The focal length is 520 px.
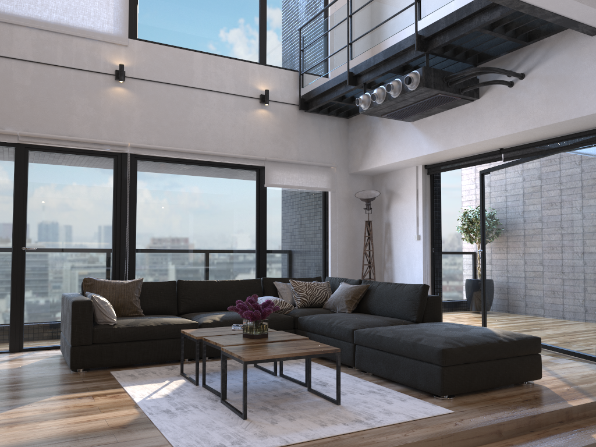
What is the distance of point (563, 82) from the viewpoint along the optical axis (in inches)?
167

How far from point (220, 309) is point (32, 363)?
1785 millimetres

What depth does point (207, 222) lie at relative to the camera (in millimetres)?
6048

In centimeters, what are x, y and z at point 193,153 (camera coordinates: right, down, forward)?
(-119, -89, 590)

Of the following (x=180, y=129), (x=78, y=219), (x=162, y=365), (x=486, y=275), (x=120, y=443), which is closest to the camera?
(x=120, y=443)

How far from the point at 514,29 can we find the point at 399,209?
269 centimetres

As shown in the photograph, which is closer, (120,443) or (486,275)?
(120,443)

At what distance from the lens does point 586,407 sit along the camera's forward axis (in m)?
3.30

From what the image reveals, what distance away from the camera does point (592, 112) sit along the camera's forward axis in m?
4.02

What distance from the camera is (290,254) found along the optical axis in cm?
656

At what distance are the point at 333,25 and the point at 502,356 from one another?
416 cm

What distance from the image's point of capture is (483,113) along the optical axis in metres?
4.96

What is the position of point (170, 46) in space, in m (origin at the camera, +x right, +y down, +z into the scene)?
(-1.45, -2.11, 5.88)

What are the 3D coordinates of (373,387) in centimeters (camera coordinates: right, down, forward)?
(54, 111, 367)

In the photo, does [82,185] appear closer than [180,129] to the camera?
Yes

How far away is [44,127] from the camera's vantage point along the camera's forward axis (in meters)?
5.17

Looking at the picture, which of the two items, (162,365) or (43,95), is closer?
(162,365)

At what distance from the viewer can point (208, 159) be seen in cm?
598

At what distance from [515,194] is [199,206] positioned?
3626 mm

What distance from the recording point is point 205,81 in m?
6.02

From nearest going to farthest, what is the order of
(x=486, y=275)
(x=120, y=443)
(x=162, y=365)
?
(x=120, y=443) < (x=162, y=365) < (x=486, y=275)

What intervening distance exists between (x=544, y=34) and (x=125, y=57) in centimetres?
414

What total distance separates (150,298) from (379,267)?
3.16m
